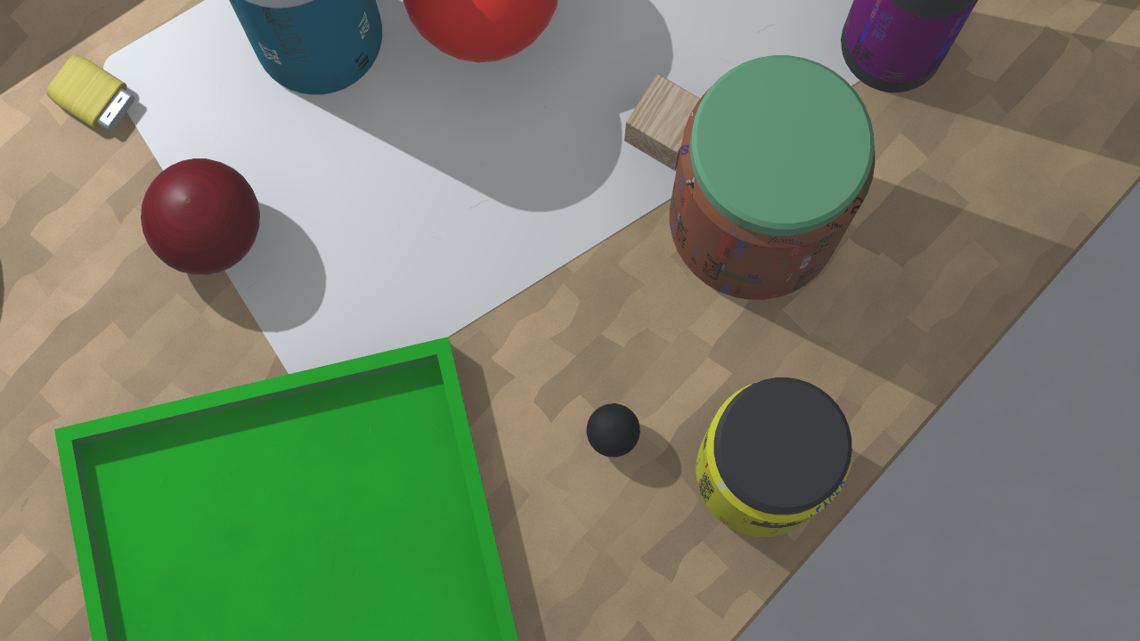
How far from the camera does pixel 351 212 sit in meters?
0.87

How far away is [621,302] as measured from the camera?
86.1 cm

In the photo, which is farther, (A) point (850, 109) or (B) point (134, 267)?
(B) point (134, 267)

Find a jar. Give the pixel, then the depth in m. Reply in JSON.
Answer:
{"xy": [774, 457], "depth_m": 0.748}

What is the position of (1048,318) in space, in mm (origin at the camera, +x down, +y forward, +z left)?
(-2, 1808, -500)

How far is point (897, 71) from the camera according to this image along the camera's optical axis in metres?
0.85

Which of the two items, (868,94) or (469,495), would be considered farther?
(868,94)

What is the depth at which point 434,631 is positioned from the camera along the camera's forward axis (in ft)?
2.70

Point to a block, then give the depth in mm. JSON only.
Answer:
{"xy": [661, 121], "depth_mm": 849}

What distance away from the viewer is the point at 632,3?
2.934 feet

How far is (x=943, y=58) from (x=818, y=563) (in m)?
0.97

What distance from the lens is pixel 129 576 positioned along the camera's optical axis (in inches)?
32.67

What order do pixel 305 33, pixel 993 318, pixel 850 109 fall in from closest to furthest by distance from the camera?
pixel 850 109 < pixel 305 33 < pixel 993 318

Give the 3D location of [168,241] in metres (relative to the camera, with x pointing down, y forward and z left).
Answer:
(-0.037, 0.818, 0.190)

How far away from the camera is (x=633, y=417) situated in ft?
2.72

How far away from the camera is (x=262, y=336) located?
33.77 inches

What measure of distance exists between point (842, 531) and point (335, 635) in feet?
3.34

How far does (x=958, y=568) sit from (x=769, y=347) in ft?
3.19

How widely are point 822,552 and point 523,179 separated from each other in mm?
975
